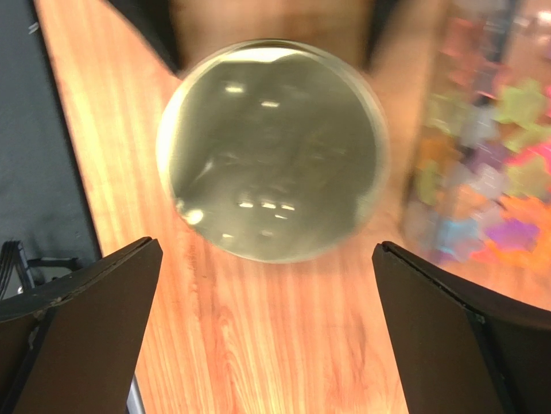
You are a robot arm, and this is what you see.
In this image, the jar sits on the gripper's right.
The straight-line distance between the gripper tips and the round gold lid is forty-two millimetres.
